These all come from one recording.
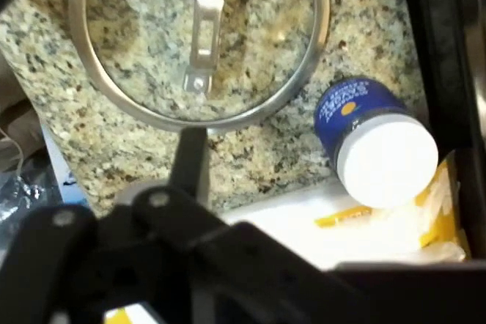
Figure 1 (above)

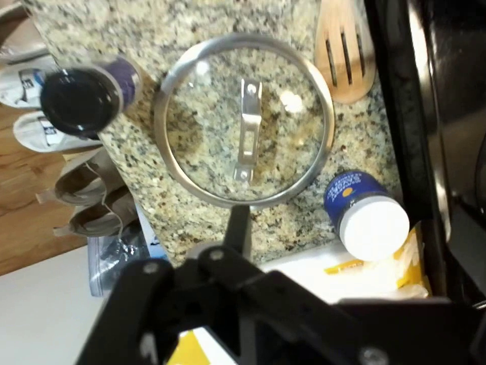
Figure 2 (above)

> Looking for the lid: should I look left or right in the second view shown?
right
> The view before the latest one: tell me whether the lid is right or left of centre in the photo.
right
